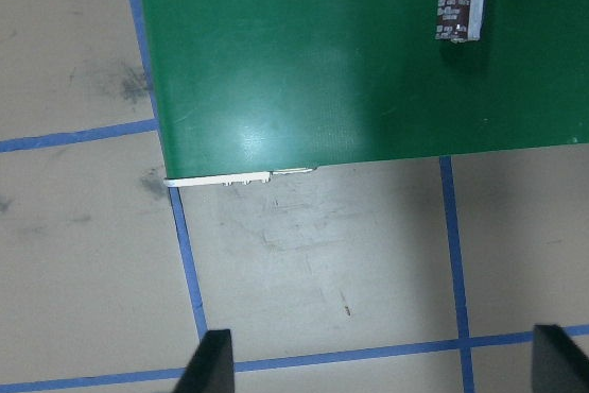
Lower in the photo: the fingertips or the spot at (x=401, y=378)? The spot at (x=401, y=378).
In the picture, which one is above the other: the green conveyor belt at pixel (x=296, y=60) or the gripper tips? The green conveyor belt at pixel (x=296, y=60).
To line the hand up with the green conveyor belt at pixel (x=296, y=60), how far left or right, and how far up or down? 44 mm left; 110 mm up.
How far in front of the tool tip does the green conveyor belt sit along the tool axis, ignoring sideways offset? Approximately 203 mm.
